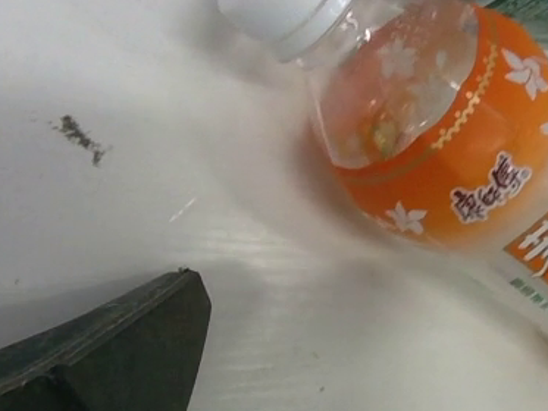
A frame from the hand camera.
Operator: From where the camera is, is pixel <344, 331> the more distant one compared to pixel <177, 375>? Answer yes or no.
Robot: Yes.
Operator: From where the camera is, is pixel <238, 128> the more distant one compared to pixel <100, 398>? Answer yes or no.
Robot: Yes.
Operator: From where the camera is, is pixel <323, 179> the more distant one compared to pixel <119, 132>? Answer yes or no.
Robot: Yes.
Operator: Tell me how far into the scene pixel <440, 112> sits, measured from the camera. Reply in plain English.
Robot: I'd say 5.5 in.
